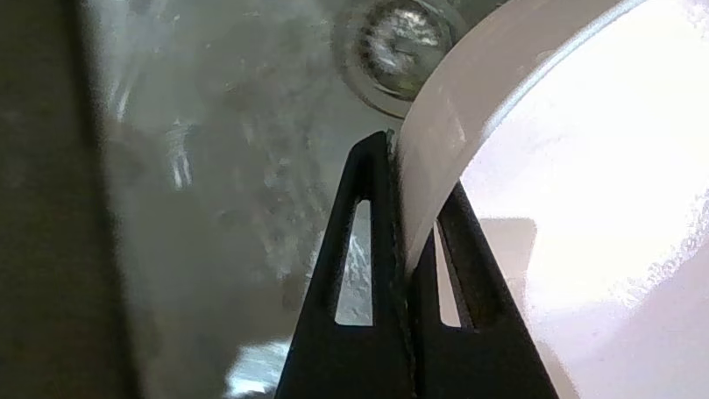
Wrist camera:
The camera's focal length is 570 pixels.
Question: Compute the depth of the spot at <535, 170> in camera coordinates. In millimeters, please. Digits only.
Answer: 161

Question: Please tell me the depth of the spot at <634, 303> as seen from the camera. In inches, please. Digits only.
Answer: 6.5

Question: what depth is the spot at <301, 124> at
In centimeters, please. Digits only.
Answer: 40.9

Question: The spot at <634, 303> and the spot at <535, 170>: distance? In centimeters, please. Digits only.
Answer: 4.7

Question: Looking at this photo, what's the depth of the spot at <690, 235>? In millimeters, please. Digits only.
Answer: 162

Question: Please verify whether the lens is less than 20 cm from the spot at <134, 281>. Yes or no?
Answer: no

